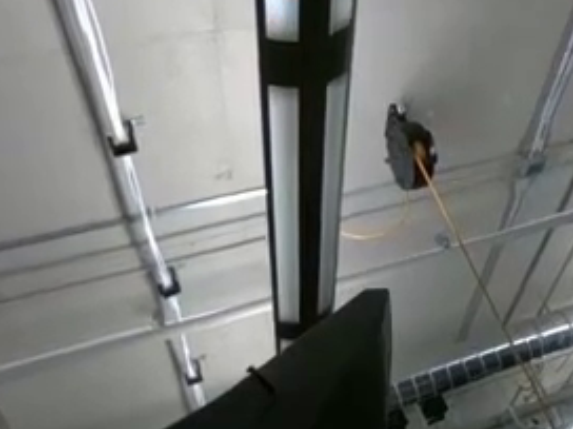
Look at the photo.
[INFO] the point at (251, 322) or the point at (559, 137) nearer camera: The point at (559, 137)
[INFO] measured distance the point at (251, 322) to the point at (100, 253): 0.8 m
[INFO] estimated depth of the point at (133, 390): 3.5 m
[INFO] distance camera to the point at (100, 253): 2.7 m
